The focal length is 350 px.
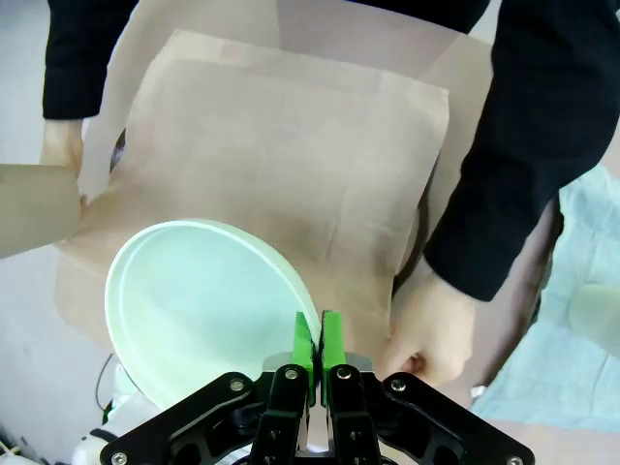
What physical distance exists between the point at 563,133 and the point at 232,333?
9.56 inches

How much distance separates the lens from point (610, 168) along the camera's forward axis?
0.363m

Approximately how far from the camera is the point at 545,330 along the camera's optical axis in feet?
1.245

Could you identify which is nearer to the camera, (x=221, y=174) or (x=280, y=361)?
(x=280, y=361)

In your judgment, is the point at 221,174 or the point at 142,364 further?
the point at 221,174

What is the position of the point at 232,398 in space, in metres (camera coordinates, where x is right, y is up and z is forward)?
(-0.025, -0.047, 0.095)

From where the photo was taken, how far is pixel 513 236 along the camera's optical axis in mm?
230

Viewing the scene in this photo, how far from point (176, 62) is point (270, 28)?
143 mm

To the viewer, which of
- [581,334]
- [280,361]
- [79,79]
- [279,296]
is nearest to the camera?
[280,361]

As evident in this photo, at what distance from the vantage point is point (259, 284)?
0.510 ft

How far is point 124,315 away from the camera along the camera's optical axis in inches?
6.12

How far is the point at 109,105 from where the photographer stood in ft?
1.498

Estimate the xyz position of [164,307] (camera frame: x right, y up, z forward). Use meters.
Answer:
(-0.075, -0.034, 0.162)

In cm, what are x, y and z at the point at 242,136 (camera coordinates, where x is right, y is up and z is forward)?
(-9.1, 13.1, 42.5)

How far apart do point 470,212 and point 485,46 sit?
300 millimetres

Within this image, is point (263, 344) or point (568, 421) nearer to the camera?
point (263, 344)

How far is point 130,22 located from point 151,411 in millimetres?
685

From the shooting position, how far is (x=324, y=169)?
1.354ft

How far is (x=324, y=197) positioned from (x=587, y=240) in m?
0.355

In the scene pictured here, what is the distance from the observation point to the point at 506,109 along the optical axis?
0.700ft

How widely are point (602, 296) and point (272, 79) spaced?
493mm

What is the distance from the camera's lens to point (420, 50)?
15.51 inches

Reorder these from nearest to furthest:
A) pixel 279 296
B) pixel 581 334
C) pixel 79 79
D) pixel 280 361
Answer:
pixel 280 361 < pixel 279 296 < pixel 79 79 < pixel 581 334
